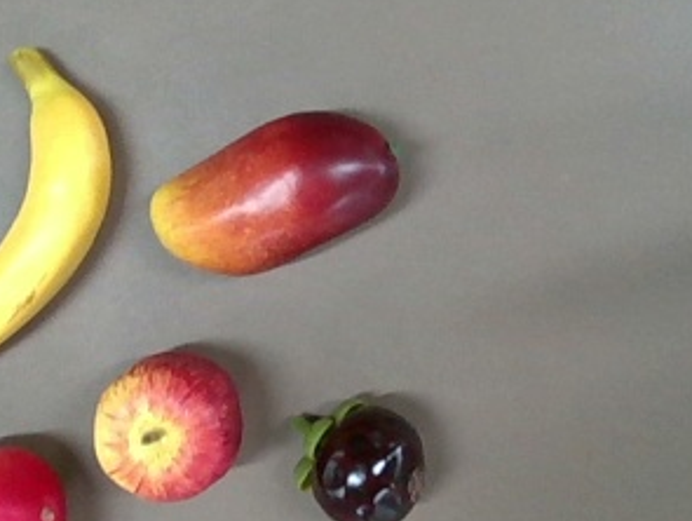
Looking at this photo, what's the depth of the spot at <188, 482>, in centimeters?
around 43.2 centimeters
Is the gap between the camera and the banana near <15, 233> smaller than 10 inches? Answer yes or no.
no
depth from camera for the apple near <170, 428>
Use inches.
around 16.9 inches
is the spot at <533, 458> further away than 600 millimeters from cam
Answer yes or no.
no
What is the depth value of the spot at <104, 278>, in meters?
around 0.488 meters
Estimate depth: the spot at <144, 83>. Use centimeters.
around 47.4 centimeters
